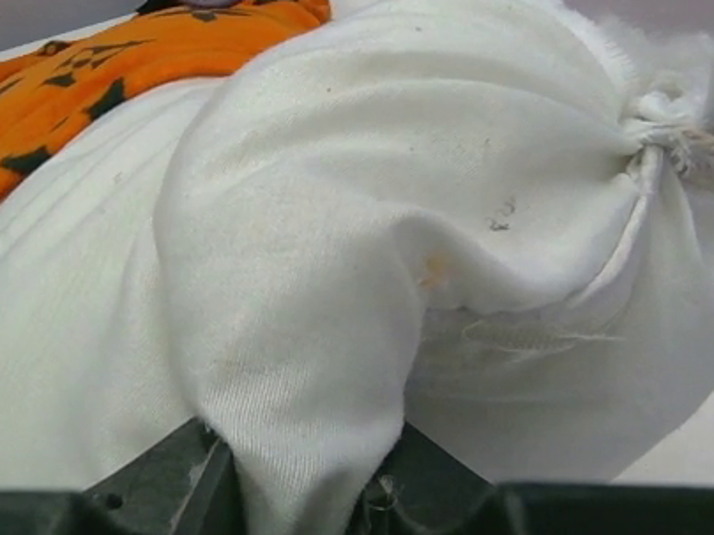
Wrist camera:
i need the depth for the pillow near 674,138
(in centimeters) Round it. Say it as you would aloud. thirteen centimetres
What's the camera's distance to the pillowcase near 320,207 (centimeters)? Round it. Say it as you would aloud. ten centimetres
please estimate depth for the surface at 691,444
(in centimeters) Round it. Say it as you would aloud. forty-one centimetres
